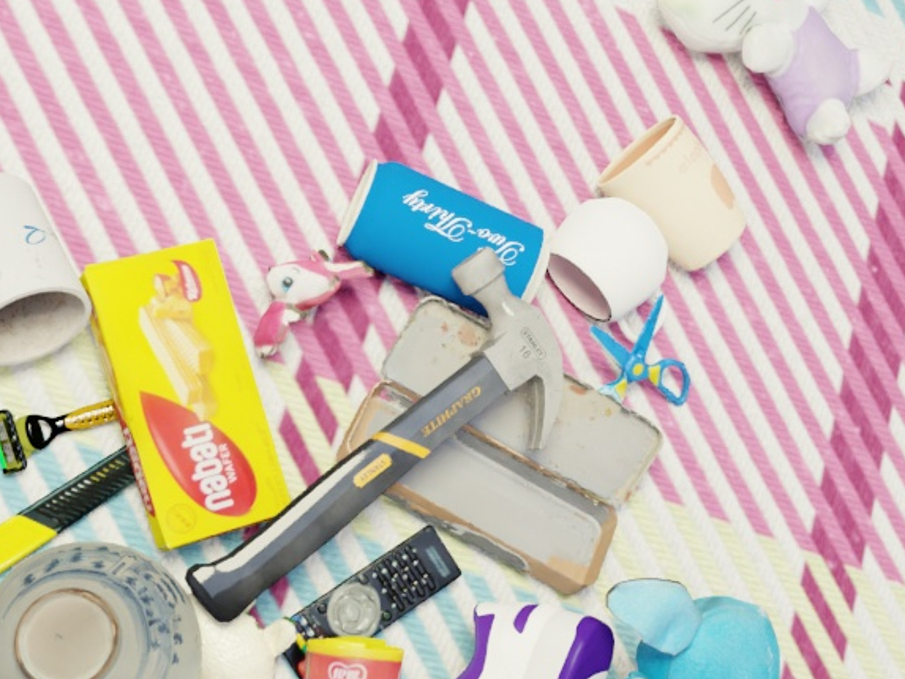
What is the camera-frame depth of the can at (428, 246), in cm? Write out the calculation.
Edges: (350, 200), (536, 286)
Physical size across the line of sight: about 15.3 cm
Apparent size = sqrt((536 - 350)^2 + (286 - 200)^2) = 205 px
Focal length: about 1450 px
Depth = focal length * physical size / apparent size = 1450 * 15.3 / 205 = 108.2 cm
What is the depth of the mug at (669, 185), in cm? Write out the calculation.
Edges: (626, 146), (730, 250)
Physical size across the line of sight: about 11.8 cm
Apparent size = sqrt((730 - 626)^2 + (250 - 146)^2) = 147 px
Depth = focal length * physical size / apparent size = 1450 * 11.8 / 147 = 116.4 cm
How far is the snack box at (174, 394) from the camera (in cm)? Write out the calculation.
Edges: (148, 252), (227, 532)
Physical size across the line of sight: about 20.1 cm
Apparent size = sqrt((227 - 148)^2 + (532 - 252)^2) = 291 px
Depth = focal length * physical size / apparent size = 1450 * 20.1 / 291 = 100.2 cm
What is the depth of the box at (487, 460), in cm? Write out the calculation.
Edges: (371, 387), (617, 524)
Physical size across the line of sight: about 20.9 cm
Apparent size = sqrt((617 - 371)^2 + (524 - 387)^2) = 282 px
Depth = focal length * physical size / apparent size = 1450 * 20.9 / 282 = 107.5 cm
